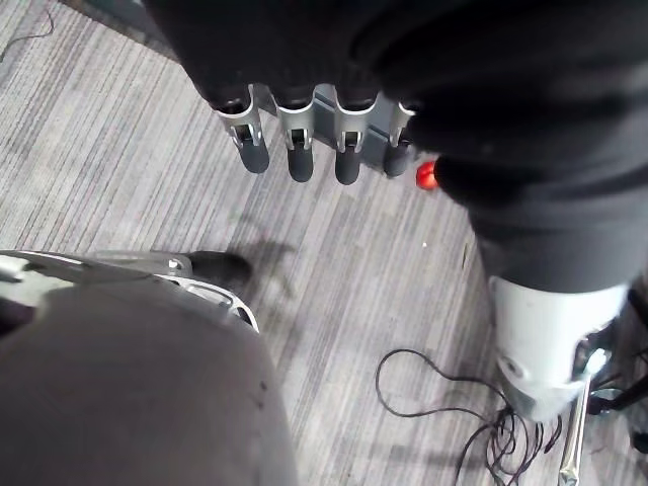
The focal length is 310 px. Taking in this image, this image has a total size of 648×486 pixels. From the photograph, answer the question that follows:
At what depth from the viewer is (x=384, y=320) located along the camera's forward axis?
0.673 m

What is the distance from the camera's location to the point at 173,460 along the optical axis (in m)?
0.116

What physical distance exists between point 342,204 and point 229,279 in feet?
0.904

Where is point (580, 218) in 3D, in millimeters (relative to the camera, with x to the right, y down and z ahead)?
(49, -7, 61)

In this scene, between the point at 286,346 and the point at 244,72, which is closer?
the point at 244,72

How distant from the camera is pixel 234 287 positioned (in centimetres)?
58.7

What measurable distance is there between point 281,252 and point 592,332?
0.561 m

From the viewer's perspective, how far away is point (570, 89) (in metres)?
0.048

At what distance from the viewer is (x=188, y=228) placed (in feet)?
1.859

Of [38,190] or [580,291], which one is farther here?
[38,190]

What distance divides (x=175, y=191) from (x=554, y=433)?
1080 mm

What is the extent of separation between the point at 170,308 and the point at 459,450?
78.5 centimetres

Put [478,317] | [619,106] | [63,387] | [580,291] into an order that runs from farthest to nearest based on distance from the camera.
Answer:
[478,317], [63,387], [580,291], [619,106]

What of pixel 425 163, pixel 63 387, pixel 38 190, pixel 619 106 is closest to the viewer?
pixel 619 106

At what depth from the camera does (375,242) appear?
670 mm

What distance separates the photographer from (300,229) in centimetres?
62.5

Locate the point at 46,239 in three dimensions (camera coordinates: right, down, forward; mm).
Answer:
(-471, -20, 503)

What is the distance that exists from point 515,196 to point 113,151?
0.648m

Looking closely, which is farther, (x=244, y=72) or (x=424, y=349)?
(x=424, y=349)

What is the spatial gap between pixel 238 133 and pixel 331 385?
59.3cm

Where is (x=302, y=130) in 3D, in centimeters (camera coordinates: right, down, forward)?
(-1.5, -6.0, 15.1)

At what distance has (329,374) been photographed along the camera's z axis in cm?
63.3

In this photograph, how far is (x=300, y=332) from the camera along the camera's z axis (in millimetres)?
619
